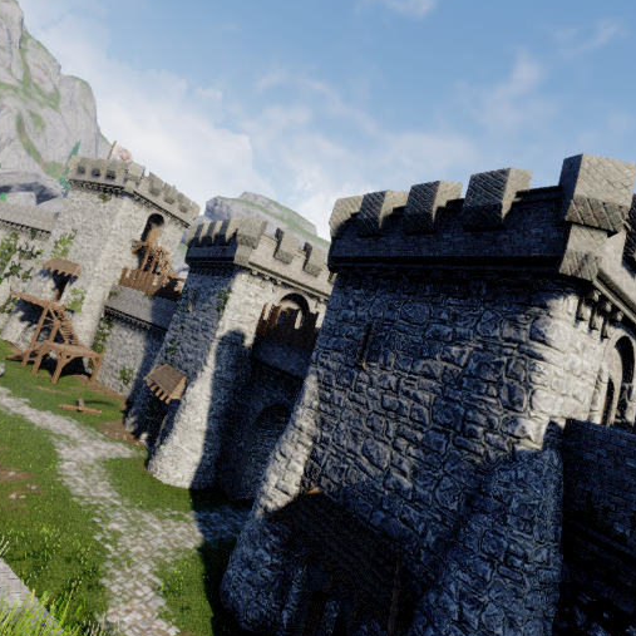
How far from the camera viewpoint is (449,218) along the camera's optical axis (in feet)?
44.3

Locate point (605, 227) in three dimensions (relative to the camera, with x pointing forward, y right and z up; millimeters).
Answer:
(9966, 7303, 2320)

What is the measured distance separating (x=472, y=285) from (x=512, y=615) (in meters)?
8.38

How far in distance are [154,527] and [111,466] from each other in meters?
6.94

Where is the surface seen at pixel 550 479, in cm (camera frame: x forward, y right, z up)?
(1018, 575, -396)

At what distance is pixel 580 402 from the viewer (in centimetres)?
1167

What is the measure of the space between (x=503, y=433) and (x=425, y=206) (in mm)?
7641

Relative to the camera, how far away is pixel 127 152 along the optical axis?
5087cm

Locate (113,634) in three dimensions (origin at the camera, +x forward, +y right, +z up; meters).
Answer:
(13.31, -6.34, -9.76)

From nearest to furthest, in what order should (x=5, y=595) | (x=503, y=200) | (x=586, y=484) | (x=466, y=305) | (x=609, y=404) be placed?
(x=5, y=595)
(x=586, y=484)
(x=503, y=200)
(x=466, y=305)
(x=609, y=404)

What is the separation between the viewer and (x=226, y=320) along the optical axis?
1037 inches

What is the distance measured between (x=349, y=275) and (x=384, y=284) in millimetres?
2259

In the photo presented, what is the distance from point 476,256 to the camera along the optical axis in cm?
1225

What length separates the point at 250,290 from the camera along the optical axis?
88.6 feet

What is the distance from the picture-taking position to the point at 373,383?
14.8m

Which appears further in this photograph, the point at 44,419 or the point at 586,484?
the point at 44,419

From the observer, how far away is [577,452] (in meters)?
10.7

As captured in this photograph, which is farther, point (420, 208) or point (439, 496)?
point (420, 208)

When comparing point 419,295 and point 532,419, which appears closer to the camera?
point 532,419

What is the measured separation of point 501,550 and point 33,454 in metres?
24.4

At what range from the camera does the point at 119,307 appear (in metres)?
42.9

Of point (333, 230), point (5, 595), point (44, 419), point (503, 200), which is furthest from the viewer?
point (44, 419)

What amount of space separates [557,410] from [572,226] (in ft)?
16.0
